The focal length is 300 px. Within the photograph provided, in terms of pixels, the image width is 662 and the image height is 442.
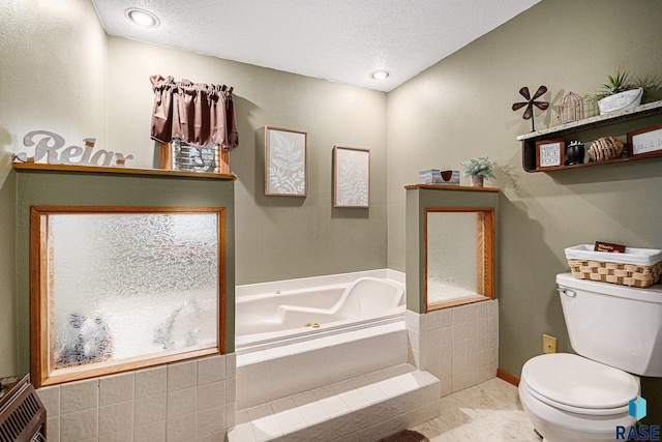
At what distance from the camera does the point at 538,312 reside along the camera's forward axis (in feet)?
6.80

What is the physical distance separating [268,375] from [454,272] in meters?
1.50

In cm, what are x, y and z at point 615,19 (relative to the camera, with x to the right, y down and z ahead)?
(160, -113, 169)

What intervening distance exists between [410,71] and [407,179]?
41.4 inches

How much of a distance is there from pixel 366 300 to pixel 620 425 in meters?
2.02

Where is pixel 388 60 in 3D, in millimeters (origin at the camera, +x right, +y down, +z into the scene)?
(523, -1461, 2742)

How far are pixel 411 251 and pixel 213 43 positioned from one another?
2285 millimetres

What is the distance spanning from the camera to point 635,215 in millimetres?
1609

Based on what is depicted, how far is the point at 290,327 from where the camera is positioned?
263cm

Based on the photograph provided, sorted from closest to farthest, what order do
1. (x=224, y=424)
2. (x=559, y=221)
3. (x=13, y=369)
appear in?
(x=13, y=369) < (x=224, y=424) < (x=559, y=221)

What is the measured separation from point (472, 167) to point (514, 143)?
0.33 metres

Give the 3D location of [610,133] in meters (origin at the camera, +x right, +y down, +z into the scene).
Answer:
(1.59, -0.50, 1.71)

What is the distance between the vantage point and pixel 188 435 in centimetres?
143

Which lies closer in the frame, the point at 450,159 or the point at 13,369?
the point at 13,369

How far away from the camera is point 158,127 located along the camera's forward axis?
2.41m

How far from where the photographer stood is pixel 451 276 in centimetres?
227

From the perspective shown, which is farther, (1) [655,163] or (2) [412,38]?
(2) [412,38]

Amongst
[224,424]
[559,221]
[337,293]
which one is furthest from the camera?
[337,293]

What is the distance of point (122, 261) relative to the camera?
1392mm

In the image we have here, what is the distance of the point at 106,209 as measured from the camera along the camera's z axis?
1.31 meters

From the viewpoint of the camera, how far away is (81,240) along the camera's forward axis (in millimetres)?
1324

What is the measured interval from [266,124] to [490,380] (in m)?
2.84

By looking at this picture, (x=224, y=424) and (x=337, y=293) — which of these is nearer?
(x=224, y=424)
